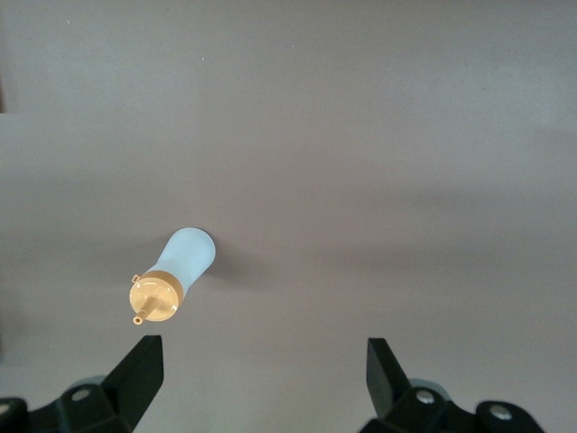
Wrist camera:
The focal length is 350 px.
**Where is the bottle left-right relative to the gripper fingers, and how far? Report lengths in inches.**
Left: 5.0 inches.

**depth from camera for the bottle
Report lengths in inches.**
14.4 inches.

